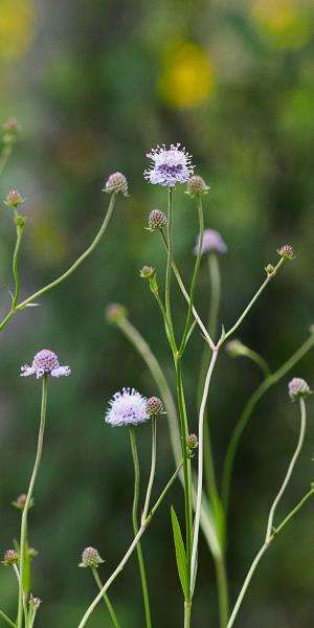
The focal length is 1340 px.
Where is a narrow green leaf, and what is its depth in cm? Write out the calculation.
Position in the image: (180, 554)
Edges: (172, 506), (186, 599)
Apparent size = √((186 - 172)² + (599 - 506)²) = 94 px
Physical size ≈ 4.2 cm
Distance from the camera = focal length · physical size / apparent size = 1340 · 4.2 / 94 = 59.9 cm
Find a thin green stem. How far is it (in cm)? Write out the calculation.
Position in the image: (29, 497)
Edges: (17, 625), (46, 376)
Apparent size = √((46 - 17)² + (625 - 376)²) = 251 px
Physical size ≈ 10.9 cm
Distance from the camera = focal length · physical size / apparent size = 1340 · 10.9 / 251 = 58.2 cm
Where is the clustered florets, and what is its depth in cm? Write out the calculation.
Position in the image: (45, 365)
Edges: (21, 367), (68, 366)
Apparent size = √((68 - 21)² + (367 - 366)²) = 47 px
Physical size ≈ 2.2 cm
Distance from the camera = focal length · physical size / apparent size = 1340 · 2.2 / 47 = 62.7 cm
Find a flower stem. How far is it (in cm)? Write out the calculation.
Position in the image: (201, 466)
Edges: (193, 581), (216, 351)
Apparent size = √((216 - 193)² + (581 - 351)²) = 231 px
Physical size ≈ 10.4 cm
Distance from the camera = focal length · physical size / apparent size = 1340 · 10.4 / 231 = 60.3 cm
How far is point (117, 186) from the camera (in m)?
0.65
